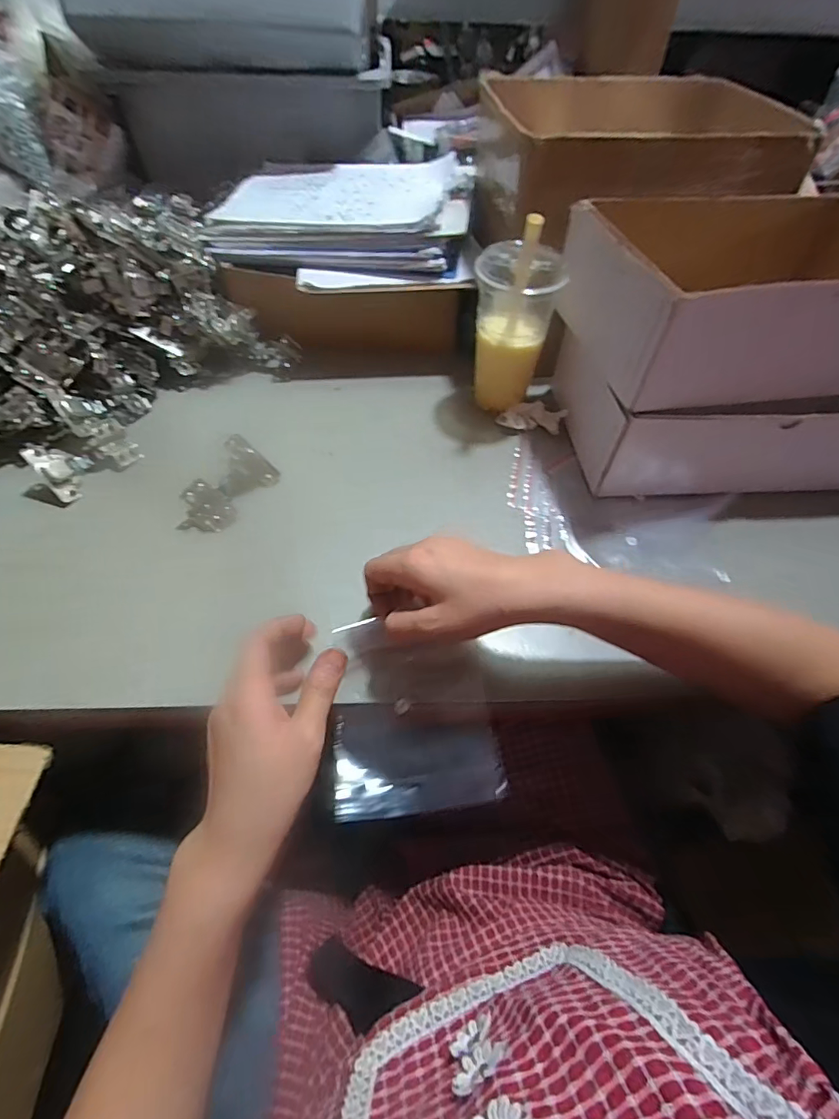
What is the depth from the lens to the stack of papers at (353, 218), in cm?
62.0
